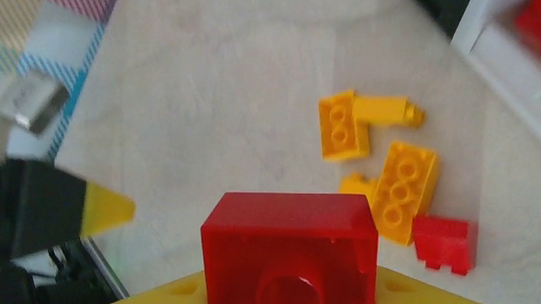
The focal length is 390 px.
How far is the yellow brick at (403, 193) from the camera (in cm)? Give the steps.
Actual span ≈ 6.2 cm
Edge pixels: (389, 238), (418, 148)
Span in the image = √((418 - 389)² + (238 - 148)²) = 95 px
Distance from the camera = focal length · actual span / span in the image = 390 · 6.2 / 95 = 25.5 cm
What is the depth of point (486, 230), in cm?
23.7
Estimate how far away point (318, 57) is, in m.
0.337
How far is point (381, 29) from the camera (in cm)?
30.5
